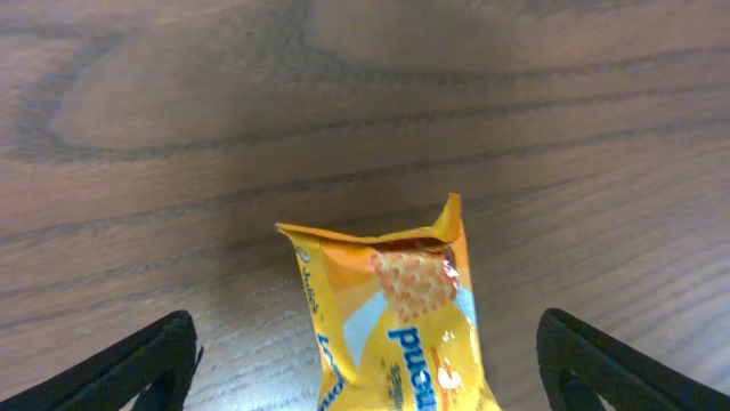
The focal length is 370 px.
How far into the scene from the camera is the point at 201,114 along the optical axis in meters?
0.14

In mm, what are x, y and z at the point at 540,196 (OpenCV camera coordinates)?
(68, -3, 142)

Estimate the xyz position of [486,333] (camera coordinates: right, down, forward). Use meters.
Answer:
(0.046, 0.048, 0.137)

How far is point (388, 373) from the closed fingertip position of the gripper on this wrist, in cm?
2.0

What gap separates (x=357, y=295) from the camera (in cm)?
10.8

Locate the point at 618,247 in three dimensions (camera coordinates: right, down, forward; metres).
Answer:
(0.099, 0.017, 0.142)

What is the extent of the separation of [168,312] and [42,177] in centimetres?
6.7

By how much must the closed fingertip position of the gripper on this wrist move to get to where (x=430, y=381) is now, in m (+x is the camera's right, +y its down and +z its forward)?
(0.020, 0.017, 0.012)

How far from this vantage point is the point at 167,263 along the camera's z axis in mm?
133

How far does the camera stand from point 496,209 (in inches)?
5.53

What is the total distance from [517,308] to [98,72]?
0.18 m

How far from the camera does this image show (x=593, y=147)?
0.14 m

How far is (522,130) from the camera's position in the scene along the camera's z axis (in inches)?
5.63

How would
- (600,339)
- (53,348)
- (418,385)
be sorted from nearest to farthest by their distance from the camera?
(600,339)
(418,385)
(53,348)

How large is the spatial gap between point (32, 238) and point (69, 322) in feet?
0.11

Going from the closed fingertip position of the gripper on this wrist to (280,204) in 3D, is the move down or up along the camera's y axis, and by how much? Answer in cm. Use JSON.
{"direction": "up", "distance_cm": 3.4}

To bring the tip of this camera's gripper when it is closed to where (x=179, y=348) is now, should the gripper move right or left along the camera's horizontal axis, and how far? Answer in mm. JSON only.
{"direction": "left", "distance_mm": 43}

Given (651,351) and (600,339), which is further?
(651,351)

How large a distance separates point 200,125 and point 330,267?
7.6 centimetres

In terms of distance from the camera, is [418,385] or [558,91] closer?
[418,385]

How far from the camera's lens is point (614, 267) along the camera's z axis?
0.14 metres

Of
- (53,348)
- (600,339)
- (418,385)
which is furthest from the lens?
(53,348)

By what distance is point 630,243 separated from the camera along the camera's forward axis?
142 millimetres

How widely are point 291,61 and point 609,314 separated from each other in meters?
0.15

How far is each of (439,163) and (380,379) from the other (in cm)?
7.8

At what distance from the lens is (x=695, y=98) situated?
14.7cm
